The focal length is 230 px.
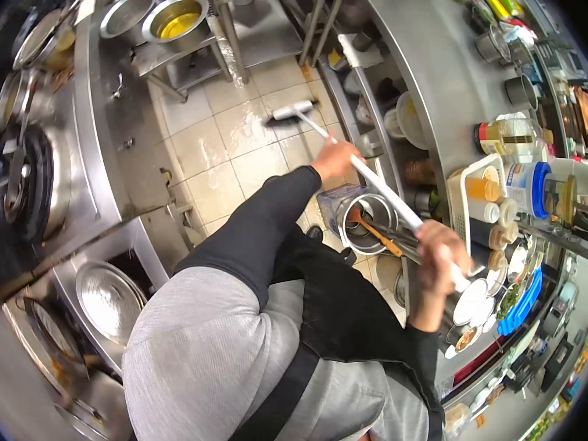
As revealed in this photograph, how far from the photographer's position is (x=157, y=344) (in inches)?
4.25

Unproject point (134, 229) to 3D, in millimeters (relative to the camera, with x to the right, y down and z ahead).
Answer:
(-478, 26, 561)

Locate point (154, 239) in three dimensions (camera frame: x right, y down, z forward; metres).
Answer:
(-0.428, 0.059, 0.604)

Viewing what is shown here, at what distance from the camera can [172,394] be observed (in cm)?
8.9

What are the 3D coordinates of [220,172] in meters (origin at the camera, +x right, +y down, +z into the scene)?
(-0.439, -0.295, 1.304)

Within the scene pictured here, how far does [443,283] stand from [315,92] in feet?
4.352

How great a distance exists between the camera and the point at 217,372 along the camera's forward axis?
4.28 inches

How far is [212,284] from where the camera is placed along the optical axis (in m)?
0.168

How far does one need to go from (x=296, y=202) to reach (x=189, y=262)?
0.240 metres

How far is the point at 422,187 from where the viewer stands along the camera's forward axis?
38.49 inches

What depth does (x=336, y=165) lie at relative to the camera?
50.0 centimetres

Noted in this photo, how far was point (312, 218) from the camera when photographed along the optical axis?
1398mm

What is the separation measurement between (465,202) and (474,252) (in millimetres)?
158

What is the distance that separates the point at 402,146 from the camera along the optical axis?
30.61 inches

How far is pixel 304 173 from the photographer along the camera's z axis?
0.446 m
